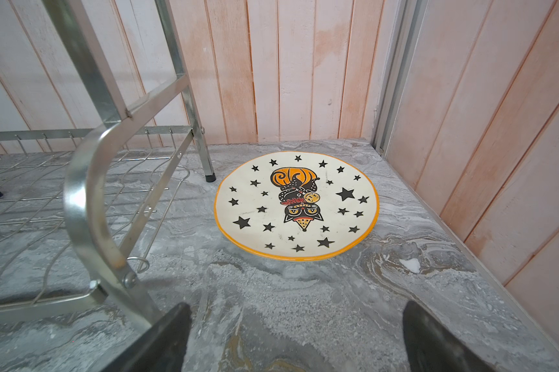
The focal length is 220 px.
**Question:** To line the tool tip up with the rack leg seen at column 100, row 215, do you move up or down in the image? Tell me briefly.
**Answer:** Move up in the image.

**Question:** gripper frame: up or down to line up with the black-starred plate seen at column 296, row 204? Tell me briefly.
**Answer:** It's down in the gripper's frame.

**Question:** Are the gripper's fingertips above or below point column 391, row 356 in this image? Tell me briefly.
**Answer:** The gripper's fingertips appear above point column 391, row 356 in the image.

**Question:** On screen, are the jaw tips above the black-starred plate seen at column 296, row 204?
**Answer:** No.

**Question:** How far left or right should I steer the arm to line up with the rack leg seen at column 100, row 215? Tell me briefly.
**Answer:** 116 millimetres to the left.

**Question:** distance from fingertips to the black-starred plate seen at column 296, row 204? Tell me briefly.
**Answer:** Estimated at 217 millimetres.

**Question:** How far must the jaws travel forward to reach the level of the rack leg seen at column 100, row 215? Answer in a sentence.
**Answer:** The rack leg seen at column 100, row 215 is 44 millimetres ahead.

